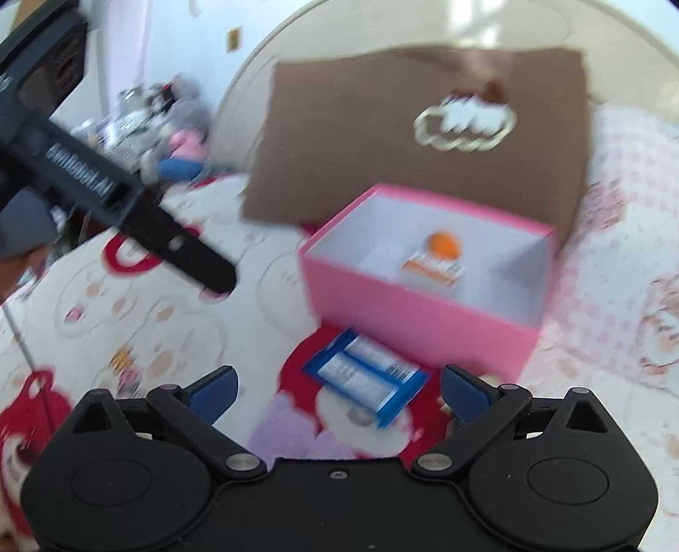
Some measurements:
1. Tell me how far into the scene the point at (x=257, y=237) sits, measured from the camera. [millimeters] Roughly is fine.
I'd say 583 mm.
2. what is distance of the blue packet at (x=366, y=379) to the camera
[millimeters] Roughly is fine.
I'd estimate 314 mm.
3. How big is the depth gap between the point at (x=161, y=148) and the purple plush at (x=290, y=425), in millimeters? Roughly is fine.
674 mm, approximately.
4. What is the distance between the camera and the pink box at (x=412, y=308), in millimeters? Roughly is fine.
Its depth is about 309 mm.
5. Distance, the point at (x=161, y=148) to the blue packet at (x=366, y=379), in millimeters? Roughly is fine.
Roughly 1056 mm in a straight line.
6. Range to the point at (x=362, y=56), in millimeters? Roughly is fine.
Approximately 504 mm.
7. How far off is the point at (x=356, y=266) from whoever took this picture, in millimeters? Roughly is fine.
The camera is 483 mm from the point at (x=356, y=266).
8. Which is nearer to the camera, would you say: the point at (x=337, y=84) or the point at (x=263, y=333)?
The point at (x=263, y=333) is the nearer one.
